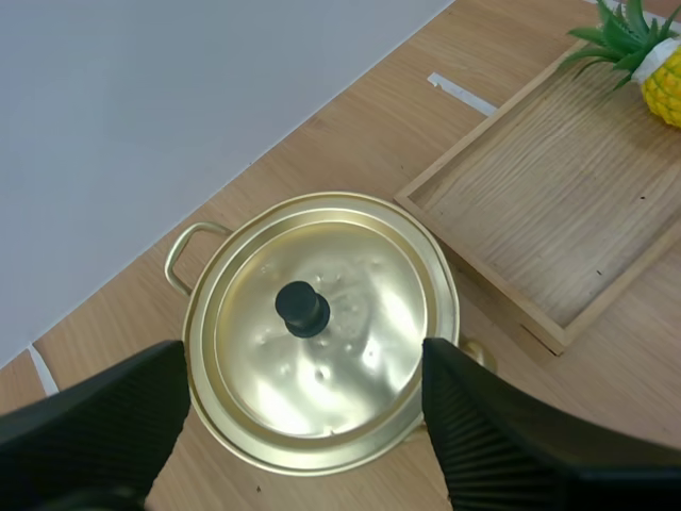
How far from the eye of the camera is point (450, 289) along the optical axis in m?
0.230

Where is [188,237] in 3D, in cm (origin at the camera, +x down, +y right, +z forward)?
(-1.1, -10.6, 27.4)

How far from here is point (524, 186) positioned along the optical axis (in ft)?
1.049

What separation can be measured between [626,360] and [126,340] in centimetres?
38.0

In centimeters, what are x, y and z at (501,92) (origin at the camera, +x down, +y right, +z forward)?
(-14.8, 14.0, 37.4)

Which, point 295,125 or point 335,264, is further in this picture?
point 295,125

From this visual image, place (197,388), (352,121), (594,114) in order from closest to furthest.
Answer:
1. (197,388)
2. (594,114)
3. (352,121)

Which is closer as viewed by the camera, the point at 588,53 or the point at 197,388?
the point at 197,388

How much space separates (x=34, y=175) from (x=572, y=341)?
0.385 metres

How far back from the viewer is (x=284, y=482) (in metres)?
0.277

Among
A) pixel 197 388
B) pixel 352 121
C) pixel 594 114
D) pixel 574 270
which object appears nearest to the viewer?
pixel 197 388

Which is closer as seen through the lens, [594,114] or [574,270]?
[574,270]

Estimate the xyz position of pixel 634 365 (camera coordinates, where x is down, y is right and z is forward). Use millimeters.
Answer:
(70, 181, 258)

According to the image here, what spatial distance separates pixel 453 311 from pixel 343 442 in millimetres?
90

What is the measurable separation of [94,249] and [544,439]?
386 millimetres

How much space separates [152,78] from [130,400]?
0.275 meters

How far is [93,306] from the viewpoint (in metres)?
0.378

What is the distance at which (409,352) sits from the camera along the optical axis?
0.735ft

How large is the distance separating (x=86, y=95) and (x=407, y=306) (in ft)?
0.827

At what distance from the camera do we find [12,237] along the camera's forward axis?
0.304 metres

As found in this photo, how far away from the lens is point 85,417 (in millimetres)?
75

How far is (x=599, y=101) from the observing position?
336mm

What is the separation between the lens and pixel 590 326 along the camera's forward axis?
10.79 inches
